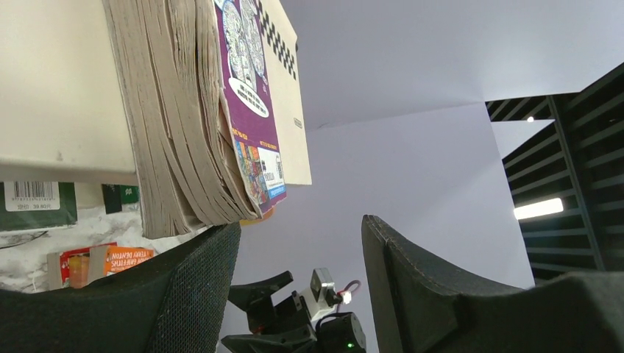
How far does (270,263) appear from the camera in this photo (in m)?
1.044

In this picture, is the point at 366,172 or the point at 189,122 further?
the point at 366,172

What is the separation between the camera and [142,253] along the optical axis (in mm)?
622

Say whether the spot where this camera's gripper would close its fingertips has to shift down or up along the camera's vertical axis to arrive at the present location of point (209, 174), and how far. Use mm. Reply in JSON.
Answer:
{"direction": "up", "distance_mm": 21}

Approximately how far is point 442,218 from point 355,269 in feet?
1.007

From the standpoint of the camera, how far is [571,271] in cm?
254.4

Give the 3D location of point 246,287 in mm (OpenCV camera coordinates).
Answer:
(-112, 174, 521)

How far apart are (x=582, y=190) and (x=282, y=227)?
2.395 metres

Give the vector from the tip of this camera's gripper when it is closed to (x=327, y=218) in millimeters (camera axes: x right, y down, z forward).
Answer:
(50, 105, 893)

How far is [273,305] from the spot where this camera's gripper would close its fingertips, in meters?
0.434

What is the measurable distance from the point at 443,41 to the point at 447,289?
786 millimetres

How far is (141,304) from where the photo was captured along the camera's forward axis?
0.061 m

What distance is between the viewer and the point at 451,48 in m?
0.748

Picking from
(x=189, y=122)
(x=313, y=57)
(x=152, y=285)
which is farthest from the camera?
(x=313, y=57)

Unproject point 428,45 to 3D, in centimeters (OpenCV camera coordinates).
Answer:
(26.3, -31.1, 73.2)

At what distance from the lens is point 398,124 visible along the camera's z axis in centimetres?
105.9

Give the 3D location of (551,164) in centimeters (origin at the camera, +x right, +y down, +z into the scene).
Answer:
(198.3, -13.8, 264.6)

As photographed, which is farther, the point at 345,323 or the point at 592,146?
the point at 592,146

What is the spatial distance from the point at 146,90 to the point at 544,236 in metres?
3.497

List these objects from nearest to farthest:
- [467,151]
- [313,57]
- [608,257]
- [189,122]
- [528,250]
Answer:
[189,122], [313,57], [467,151], [608,257], [528,250]

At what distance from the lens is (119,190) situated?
34.1cm

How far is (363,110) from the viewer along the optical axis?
1.012m

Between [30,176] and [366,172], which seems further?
[366,172]

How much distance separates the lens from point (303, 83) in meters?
0.844

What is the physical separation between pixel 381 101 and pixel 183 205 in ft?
2.991

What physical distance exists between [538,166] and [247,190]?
132.40 inches

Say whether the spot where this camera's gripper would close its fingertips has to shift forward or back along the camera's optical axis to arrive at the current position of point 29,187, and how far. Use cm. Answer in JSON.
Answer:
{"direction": "forward", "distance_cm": 6.6}
